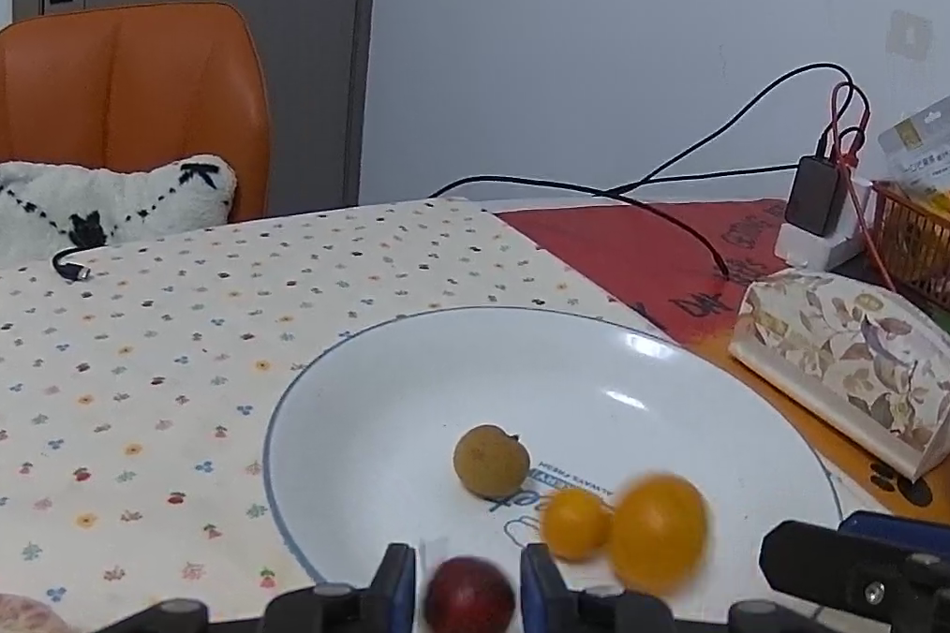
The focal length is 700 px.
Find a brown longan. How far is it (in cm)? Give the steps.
Pixel: (492, 461)
Edges: (456, 445), (524, 481)
Span in the image = √((524 − 456)² + (481 − 445)²) = 77 px
Real span ≈ 2.9 cm
Depth = focal length × real span ÷ span in the image = 700 × 2.9 ÷ 77 = 26.4 cm
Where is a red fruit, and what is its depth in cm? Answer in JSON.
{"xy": [468, 601], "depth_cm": 14.0}
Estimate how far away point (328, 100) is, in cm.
170.1
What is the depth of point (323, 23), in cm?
156.9
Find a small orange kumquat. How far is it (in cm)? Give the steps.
Pixel: (574, 524)
Edges: (576, 488), (576, 563)
Span in the image = 563 − 488 = 75 px
Real span ≈ 2.5 cm
Depth = focal length × real span ÷ span in the image = 700 × 2.5 ÷ 75 = 23.3 cm
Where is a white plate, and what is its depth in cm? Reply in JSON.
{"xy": [387, 417], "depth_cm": 28.4}
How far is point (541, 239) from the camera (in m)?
0.532
